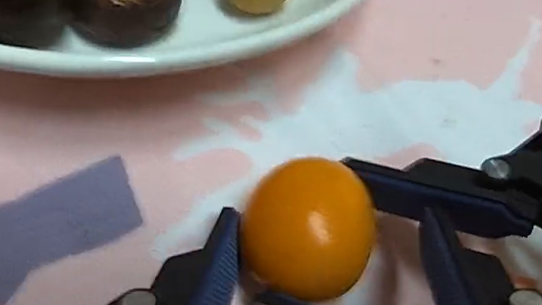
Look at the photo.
In this picture, how far from the camera is the orange fruit located at x=307, y=224?
Options: 19.2 inches | 4.2 inches | 8.9 inches
=> 4.2 inches
How far should the jaws open to grab the orange fruit located at x=307, y=224?
Options: 0.5 inches | 1.3 inches | 0.8 inches | 0.3 inches
=> 1.3 inches
